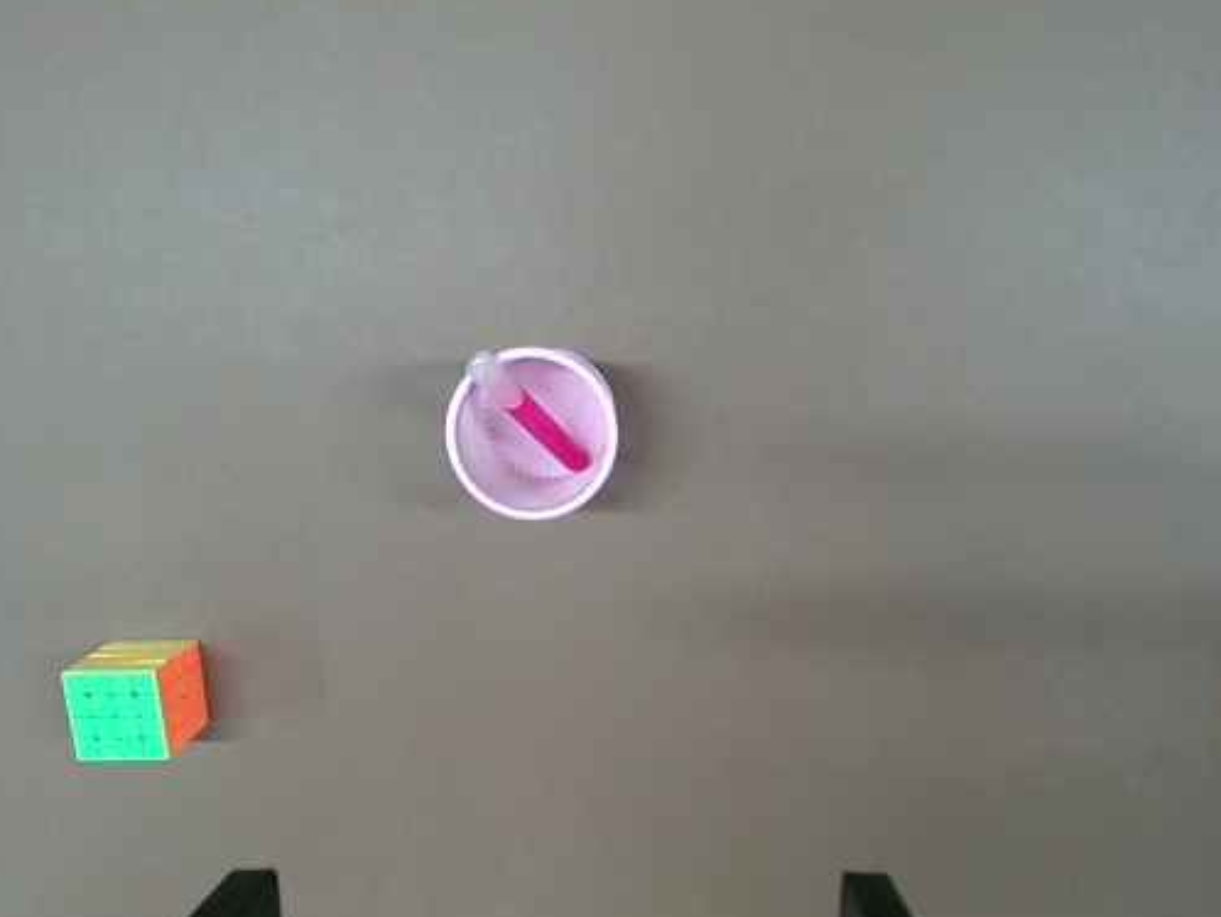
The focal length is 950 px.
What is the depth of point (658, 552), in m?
0.607
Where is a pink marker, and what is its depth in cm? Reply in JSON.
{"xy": [484, 371], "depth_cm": 48.3}
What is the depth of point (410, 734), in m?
0.642
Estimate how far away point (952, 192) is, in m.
0.550
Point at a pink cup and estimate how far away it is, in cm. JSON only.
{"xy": [506, 469], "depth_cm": 57.5}
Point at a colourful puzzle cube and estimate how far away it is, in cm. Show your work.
Location: (136, 695)
Edge pixels: (133, 640), (136, 758)
Size in the image = sqrt((136 - 133)^2 + (758 - 640)^2) = 118 px
True size: about 7.8 cm
Distance = focal length * true size / size in the image = 950 * 7.8 / 118 = 62.8 cm
